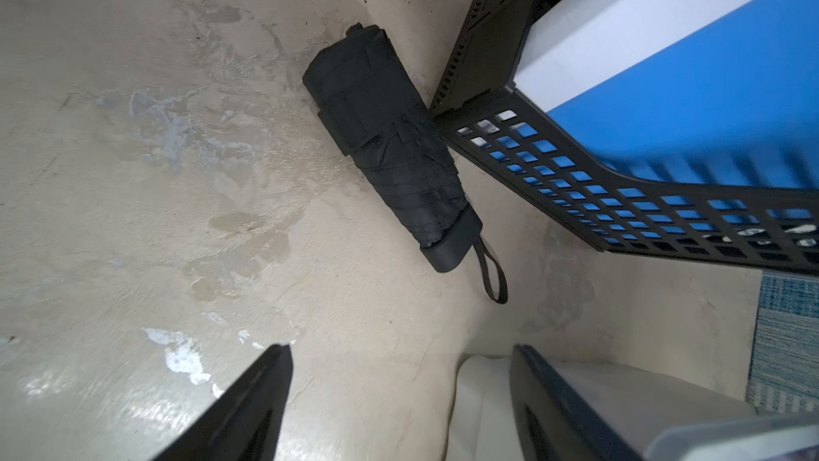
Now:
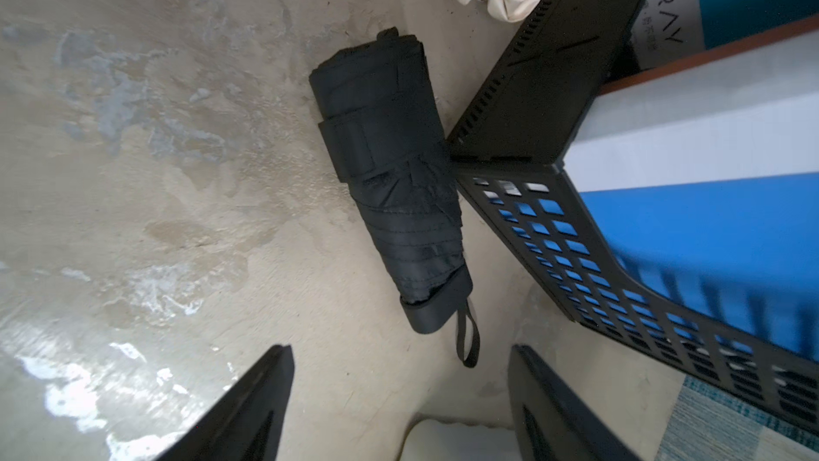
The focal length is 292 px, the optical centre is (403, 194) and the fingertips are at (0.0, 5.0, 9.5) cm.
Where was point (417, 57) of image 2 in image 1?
[382, 40]
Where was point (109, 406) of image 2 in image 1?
[209, 362]
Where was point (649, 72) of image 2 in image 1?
out of view
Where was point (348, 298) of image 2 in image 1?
[375, 256]
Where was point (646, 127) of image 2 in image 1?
[572, 33]
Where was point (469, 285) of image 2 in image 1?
[478, 223]
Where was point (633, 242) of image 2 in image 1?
[615, 144]
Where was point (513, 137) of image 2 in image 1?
[477, 81]
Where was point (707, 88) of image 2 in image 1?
out of view
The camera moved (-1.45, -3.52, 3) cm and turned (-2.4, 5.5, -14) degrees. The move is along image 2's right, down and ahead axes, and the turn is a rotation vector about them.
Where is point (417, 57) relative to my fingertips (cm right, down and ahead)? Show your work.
In image 1: (382, 40)
Lens distortion: small, but non-square pixels can throw off triangulation
Depth ≈ 14.7 cm
Right of the camera ≈ 0.7 cm
Down from the camera ≈ -6.5 cm
Offset = (right, down, depth) - fingertips = (0.7, -6.5, 14.7) - (0.0, 5.0, 9.5) = (0.7, -11.5, 5.2) cm
Is that point where the fingertips would close? no
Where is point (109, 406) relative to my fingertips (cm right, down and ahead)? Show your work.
In image 1: (209, 362)
Lens distortion: small
With the camera's turn undone = (209, 362) rotated by (2.4, -5.5, 14) degrees = (134, 301)
Shift in y = 301 - 406 = -105 px
Pixels from centre = 301 - 194 = 107 px
Depth = (focal length * move down - pixels from centre * move ahead) / shift = (292 * (-3.52) - 107 * 3) / (-105) = (-1027.84 - 321) / (-105) = -1348.84 / (-105) = 12.8 cm
Right of the camera ≈ -12.9 cm
Down from the camera ≈ 8.7 cm
Offset = (right, down, depth) - fingertips = (-12.9, 8.7, 12.8) - (0.0, 5.0, 9.5) = (-12.9, 3.7, 3.3) cm
Is that point where the fingertips would close? no
